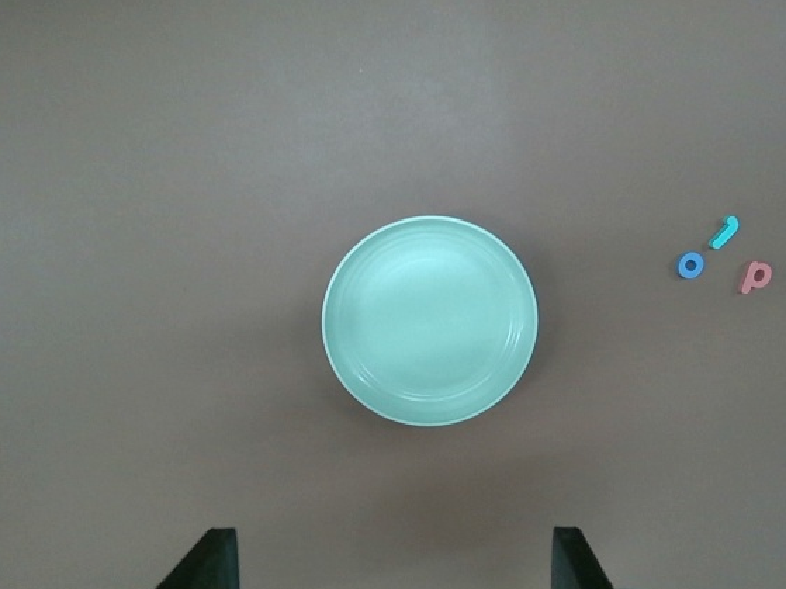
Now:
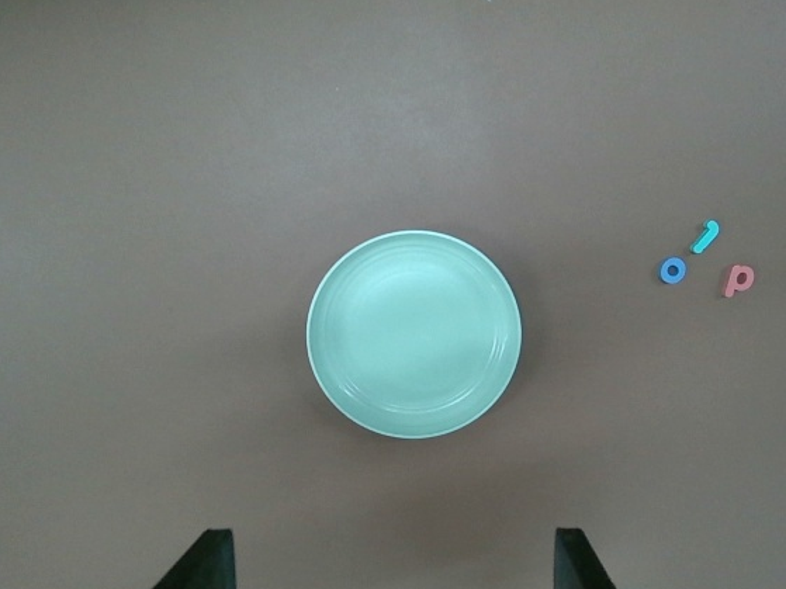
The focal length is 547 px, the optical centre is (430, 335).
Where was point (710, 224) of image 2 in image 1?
[730, 220]
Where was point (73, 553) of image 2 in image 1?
[79, 531]
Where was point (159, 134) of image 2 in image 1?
[179, 110]
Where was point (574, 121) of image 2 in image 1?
[598, 111]
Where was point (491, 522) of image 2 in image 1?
[499, 512]
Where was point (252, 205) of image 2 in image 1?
[270, 186]
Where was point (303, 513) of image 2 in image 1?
[310, 498]
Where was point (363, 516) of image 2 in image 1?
[371, 503]
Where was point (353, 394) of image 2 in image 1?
[366, 379]
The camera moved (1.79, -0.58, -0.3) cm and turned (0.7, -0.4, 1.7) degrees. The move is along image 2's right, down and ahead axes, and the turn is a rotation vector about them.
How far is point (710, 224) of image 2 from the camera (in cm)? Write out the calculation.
Match in image 1: (730, 220)
Lens distortion: small
Without the rotation = (730, 220) rotated by (-0.7, 0.4, -1.7) degrees = (731, 218)
Parallax in x = 731 - 710 = 21 px
Pixels from centre = 731 - 430 = 301 px
Depth = (focal length * move right - pixels from centre * move ahead) / parallax = (547 * 1.79 - 301 * (-0.3)) / 21 = (979.13 - (-90.3)) / 21 = 1069.43 / 21 = 50.9 cm
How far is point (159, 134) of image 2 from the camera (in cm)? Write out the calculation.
Match in image 1: (179, 110)
Lens distortion: small
Without the rotation = (179, 110) rotated by (-0.7, 0.4, -1.7) degrees = (178, 126)
Parallax in x = 178 - 159 = 19 px
Pixels from centre = 178 - 430 = -252 px
Depth = (focal length * move right - pixels from centre * move ahead) / parallax = (547 * 1.79 - (-252) * (-0.3)) / 19 = (979.13 - 75.6) / 19 = 903.53 / 19 = 47.6 cm
